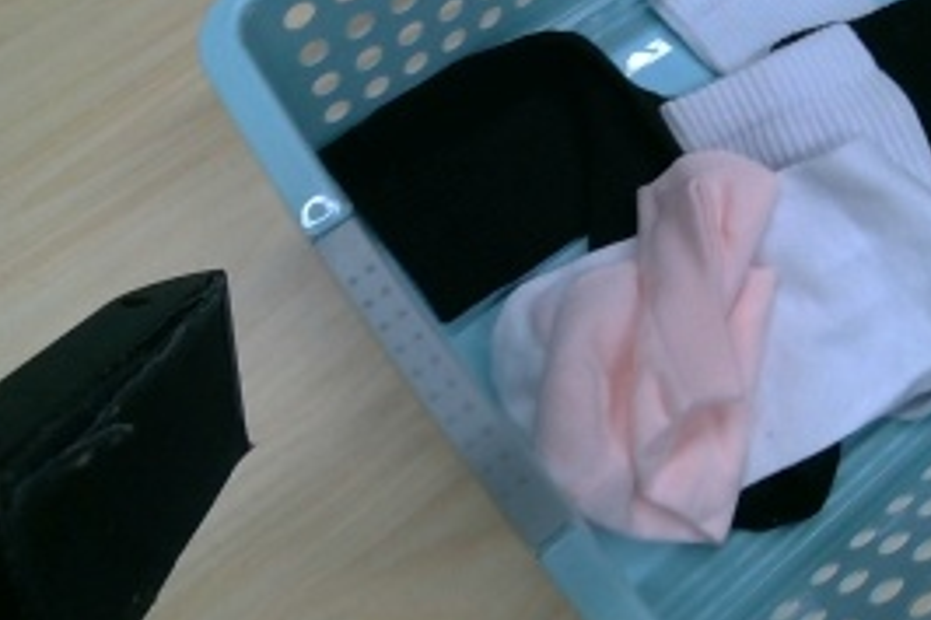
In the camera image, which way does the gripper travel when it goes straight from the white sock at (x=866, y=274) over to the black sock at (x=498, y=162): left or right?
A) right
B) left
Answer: B)
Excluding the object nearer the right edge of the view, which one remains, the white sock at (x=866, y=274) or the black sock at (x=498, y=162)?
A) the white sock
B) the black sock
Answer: B)
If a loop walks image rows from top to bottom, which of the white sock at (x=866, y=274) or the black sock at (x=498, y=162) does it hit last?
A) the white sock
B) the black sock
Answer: A)
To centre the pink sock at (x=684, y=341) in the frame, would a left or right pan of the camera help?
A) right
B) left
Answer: A)
